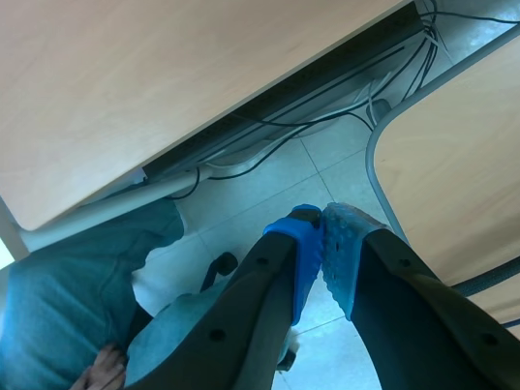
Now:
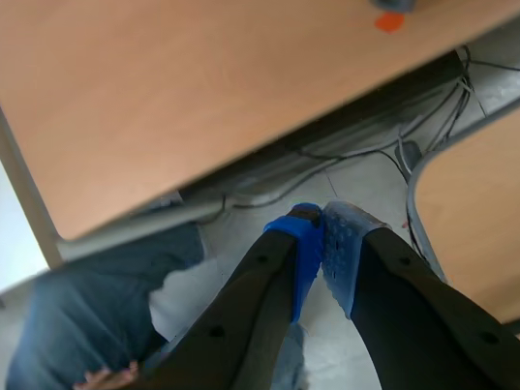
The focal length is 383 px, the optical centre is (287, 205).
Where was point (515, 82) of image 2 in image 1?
[484, 32]
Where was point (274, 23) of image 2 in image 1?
out of view
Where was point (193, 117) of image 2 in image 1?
[144, 95]
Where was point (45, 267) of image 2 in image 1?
[12, 262]
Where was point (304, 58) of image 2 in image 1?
[253, 25]
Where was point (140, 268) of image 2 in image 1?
[119, 249]
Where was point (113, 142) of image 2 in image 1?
[64, 127]
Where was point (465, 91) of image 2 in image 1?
[432, 45]
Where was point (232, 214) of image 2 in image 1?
[208, 186]
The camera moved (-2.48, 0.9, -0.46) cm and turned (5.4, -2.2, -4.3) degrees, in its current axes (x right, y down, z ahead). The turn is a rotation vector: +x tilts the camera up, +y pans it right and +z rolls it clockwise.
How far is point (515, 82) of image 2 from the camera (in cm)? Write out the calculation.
In image 1: (484, 32)
Lens distortion: small
With the camera's turn undone = (484, 32) rotated by (-5.4, 2.2, 4.3) degrees = (507, 86)
Parallax in x = 507 - 515 = -8 px, too small to triangulate
Depth ~ 94.7 cm
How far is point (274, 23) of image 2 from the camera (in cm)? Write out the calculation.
In image 1: out of view, so can't triangulate
Depth ~ 40.2 cm
